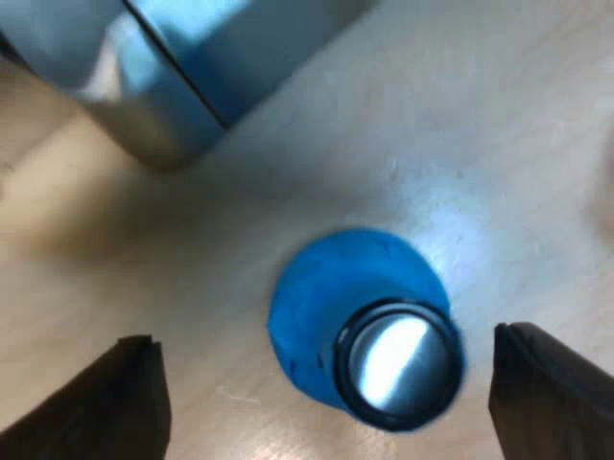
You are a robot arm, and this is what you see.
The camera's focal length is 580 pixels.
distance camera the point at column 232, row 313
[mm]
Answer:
About 171 mm.
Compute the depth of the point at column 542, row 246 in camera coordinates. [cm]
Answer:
Looks like 17.4 cm.
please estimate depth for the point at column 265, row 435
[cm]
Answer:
17.3 cm, roughly.
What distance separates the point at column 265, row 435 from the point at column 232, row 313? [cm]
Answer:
Straight line: 3.7 cm.
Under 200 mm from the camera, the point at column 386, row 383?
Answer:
Yes.
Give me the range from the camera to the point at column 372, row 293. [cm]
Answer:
The point at column 372, row 293 sits about 11.2 cm away.
